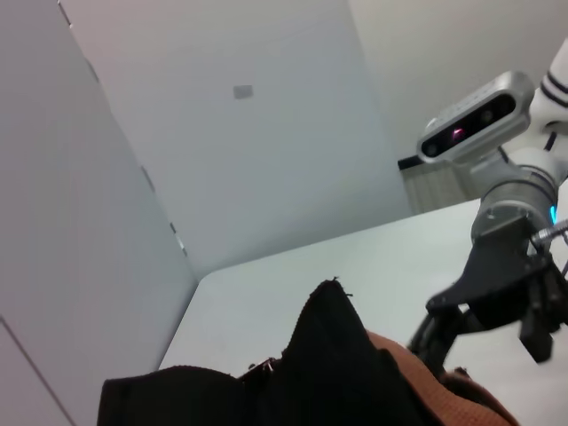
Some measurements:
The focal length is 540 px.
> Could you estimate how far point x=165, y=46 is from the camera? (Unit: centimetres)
84.3
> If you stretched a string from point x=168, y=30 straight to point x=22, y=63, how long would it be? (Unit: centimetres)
23.3
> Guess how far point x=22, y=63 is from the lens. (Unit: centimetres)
68.2
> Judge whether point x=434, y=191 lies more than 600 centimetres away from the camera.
No
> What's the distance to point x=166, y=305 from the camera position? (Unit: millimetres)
864
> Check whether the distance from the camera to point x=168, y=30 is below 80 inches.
Yes
